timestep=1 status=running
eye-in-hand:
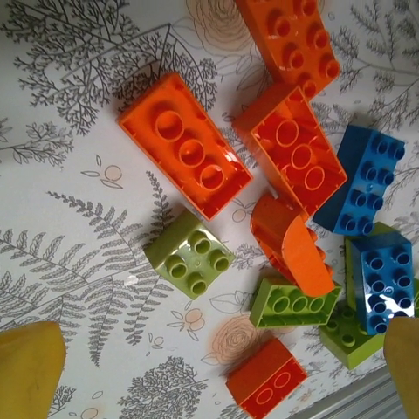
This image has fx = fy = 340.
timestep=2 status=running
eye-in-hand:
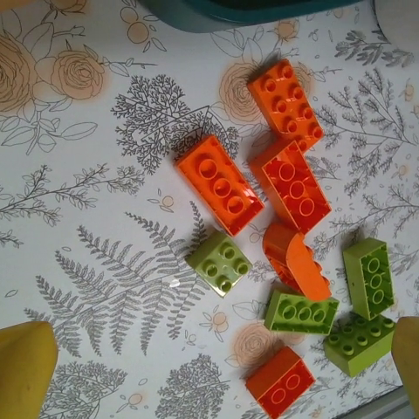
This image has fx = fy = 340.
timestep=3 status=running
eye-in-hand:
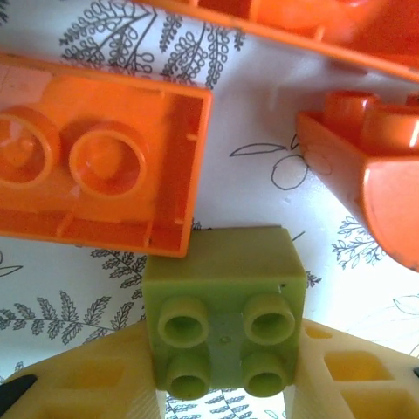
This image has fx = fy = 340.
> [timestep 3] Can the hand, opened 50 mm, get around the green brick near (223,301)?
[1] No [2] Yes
2
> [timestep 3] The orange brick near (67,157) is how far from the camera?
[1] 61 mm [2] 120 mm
1
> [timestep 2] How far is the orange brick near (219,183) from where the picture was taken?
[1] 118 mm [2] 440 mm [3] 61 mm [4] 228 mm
4
